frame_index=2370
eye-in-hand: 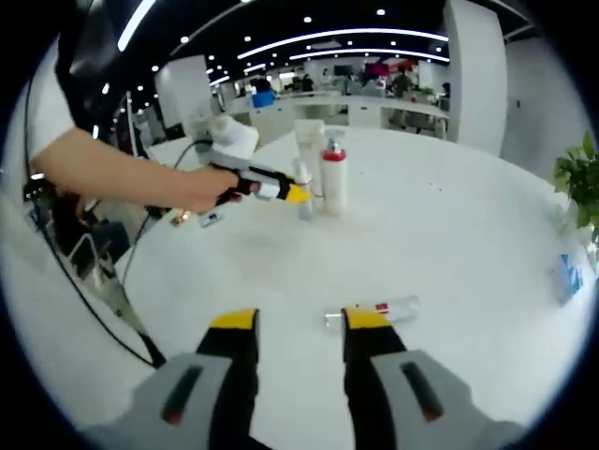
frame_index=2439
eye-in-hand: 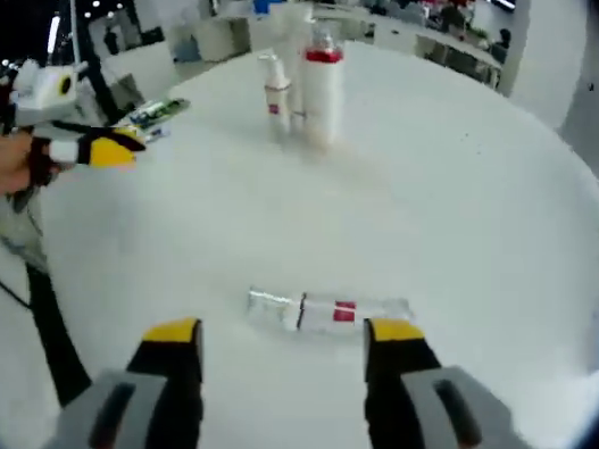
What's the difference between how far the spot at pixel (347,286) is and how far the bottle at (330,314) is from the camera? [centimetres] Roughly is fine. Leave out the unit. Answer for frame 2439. 4
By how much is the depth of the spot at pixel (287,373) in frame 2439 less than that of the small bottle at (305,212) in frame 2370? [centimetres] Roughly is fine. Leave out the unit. 24
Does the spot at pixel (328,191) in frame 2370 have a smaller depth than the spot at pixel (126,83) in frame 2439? Yes.
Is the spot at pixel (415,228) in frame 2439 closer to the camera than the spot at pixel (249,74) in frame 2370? Yes.
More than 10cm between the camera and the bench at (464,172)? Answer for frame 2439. Yes.
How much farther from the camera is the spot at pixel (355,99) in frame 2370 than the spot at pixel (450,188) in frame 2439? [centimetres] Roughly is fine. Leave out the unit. 205
